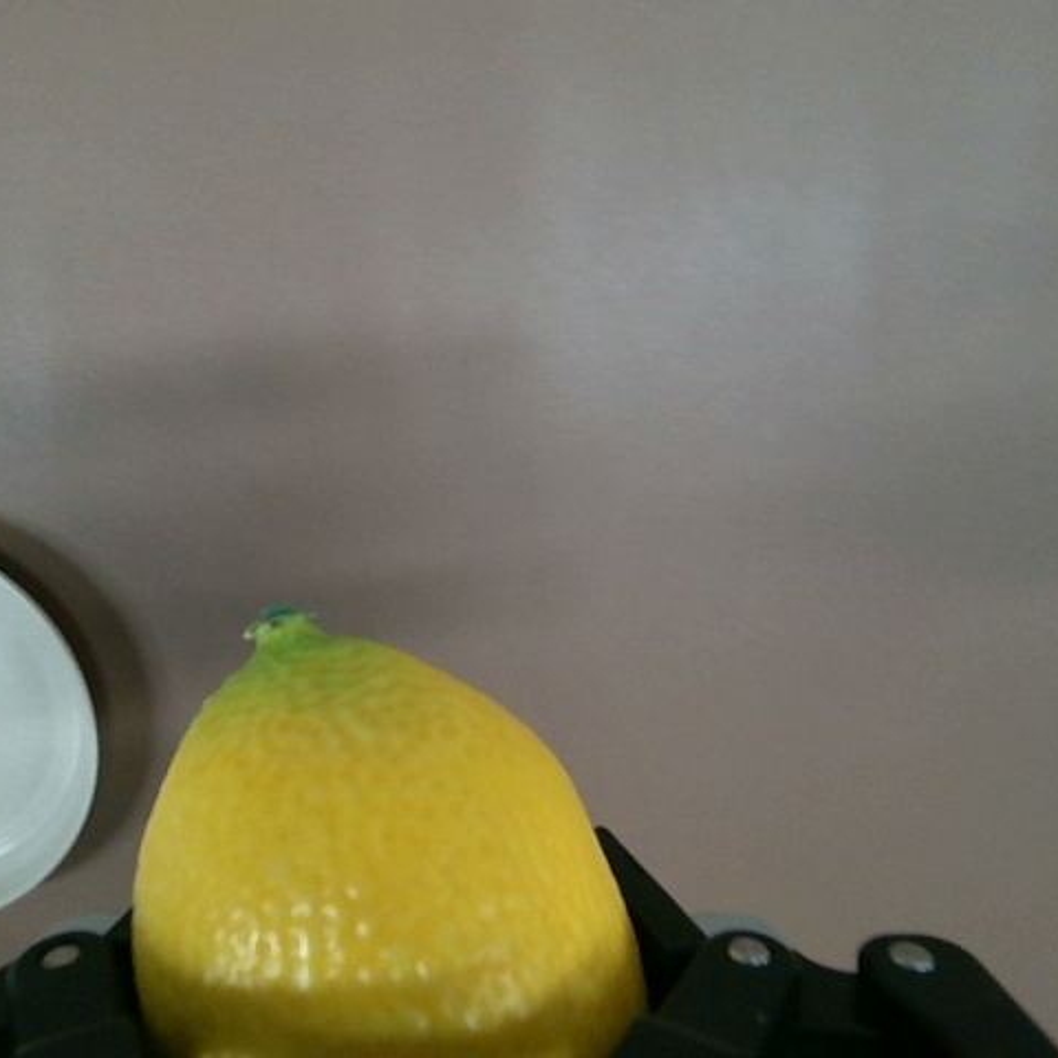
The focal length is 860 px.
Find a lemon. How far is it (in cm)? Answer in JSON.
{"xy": [371, 876], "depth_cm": 9.3}
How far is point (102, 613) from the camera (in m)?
0.383
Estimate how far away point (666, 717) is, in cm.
39.4
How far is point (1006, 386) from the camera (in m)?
0.361
